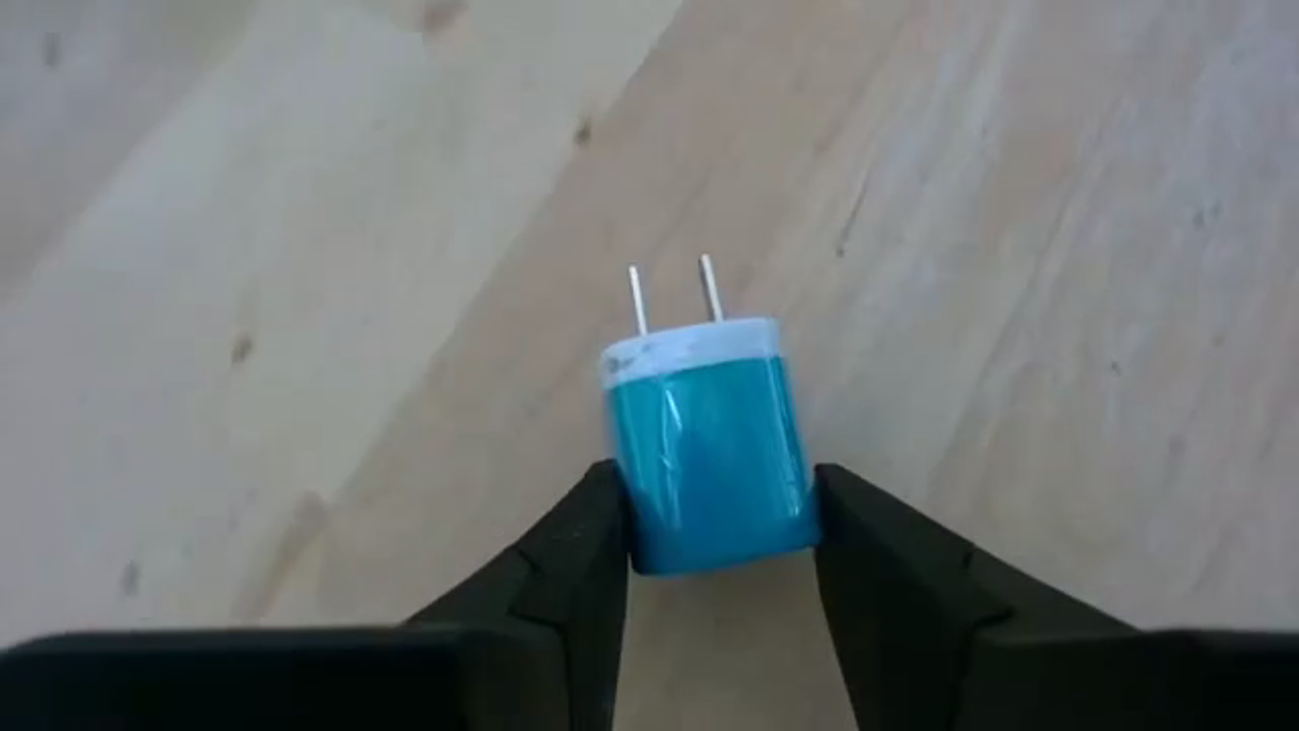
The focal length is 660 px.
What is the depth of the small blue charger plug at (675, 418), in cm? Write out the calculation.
True size ≈ 2.6 cm
Edges: (613, 431), (792, 395)
Size in pixels = sqrt((792 - 613)^2 + (431 - 395)^2) = 183 px
Distance from the camera = focal length * true size / size in pixels = 660 * 2.6 / 183 = 9.4 cm
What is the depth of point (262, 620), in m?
0.11
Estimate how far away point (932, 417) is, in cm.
11.4
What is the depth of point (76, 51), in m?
0.15
